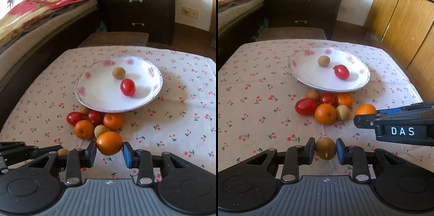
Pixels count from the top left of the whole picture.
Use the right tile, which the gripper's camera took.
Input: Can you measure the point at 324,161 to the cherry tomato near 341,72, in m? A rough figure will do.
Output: 0.18
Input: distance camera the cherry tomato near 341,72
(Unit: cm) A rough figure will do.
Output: 26
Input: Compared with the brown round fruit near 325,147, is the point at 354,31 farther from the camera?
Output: Yes
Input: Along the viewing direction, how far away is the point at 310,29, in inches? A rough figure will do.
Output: 19
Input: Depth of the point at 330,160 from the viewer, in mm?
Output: 169
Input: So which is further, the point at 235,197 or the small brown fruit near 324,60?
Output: small brown fruit near 324,60
